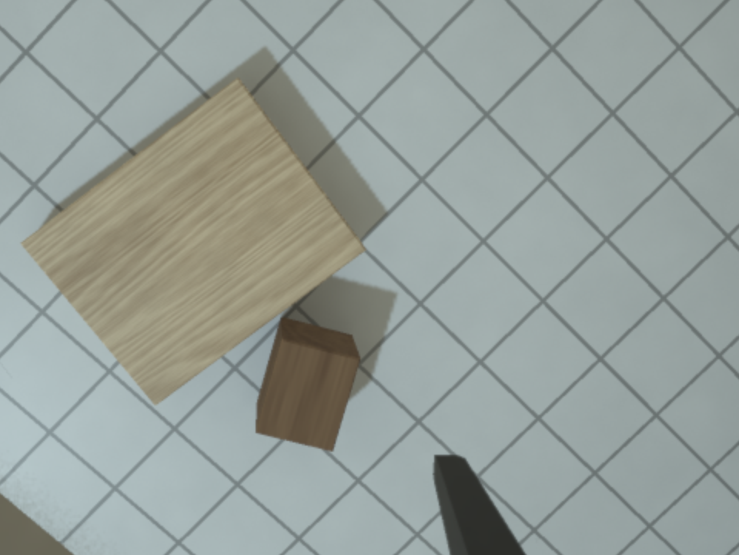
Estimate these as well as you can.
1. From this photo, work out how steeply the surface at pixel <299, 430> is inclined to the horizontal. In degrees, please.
About 0°
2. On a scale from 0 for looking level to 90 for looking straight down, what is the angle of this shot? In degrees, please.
About 75°
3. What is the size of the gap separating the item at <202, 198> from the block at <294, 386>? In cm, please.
About 0.6 centimeters
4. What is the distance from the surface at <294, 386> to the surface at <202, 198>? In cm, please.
About 9.2 centimeters
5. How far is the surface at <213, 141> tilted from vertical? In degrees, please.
About 90°
